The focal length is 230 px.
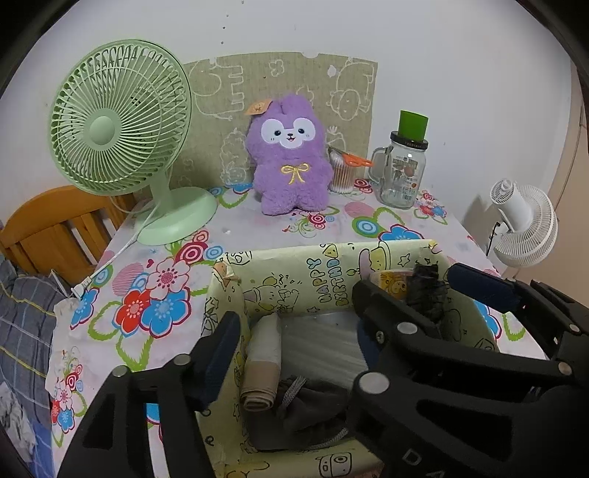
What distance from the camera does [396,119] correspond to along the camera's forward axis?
0.406 metres

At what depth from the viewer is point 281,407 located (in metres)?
0.131

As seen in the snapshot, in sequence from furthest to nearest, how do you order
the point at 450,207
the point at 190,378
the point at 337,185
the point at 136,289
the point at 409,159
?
the point at 450,207, the point at 337,185, the point at 409,159, the point at 136,289, the point at 190,378

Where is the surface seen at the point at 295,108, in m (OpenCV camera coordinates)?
(-0.002, -0.267, 0.343)

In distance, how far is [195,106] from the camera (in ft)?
1.108

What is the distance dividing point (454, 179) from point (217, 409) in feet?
2.429

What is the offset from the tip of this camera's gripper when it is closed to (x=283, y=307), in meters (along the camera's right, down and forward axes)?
(-0.012, 0.012, 0.078)

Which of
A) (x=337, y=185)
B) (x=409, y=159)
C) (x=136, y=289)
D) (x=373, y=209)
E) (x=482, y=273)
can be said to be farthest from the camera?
(x=337, y=185)

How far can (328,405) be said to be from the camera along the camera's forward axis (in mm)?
128

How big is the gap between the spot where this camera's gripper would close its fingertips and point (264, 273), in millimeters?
59

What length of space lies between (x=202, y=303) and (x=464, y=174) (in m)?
0.742

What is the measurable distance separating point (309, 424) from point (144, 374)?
0.105m

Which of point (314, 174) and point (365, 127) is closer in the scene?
point (314, 174)

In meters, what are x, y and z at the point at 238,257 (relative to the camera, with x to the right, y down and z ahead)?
(-0.044, 0.000, 0.168)

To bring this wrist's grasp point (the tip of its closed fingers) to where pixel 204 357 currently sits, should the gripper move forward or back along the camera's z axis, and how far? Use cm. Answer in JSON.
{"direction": "back", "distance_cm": 5.3}

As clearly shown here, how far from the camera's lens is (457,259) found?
30.7 centimetres

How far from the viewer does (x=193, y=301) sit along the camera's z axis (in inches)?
9.95

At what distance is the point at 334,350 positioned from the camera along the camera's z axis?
0.185 meters

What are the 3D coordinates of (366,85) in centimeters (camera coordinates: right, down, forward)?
(14.2, -35.4, 35.0)

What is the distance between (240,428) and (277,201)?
12.55 inches

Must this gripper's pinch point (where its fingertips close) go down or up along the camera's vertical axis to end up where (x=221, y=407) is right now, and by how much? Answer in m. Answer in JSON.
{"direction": "down", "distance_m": 0.052}

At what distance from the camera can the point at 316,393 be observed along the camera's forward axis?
13.7cm

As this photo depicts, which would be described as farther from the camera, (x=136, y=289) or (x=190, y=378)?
(x=136, y=289)

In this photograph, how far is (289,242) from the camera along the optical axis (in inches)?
13.02

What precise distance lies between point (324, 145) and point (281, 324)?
1.029 ft

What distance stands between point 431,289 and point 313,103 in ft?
1.340
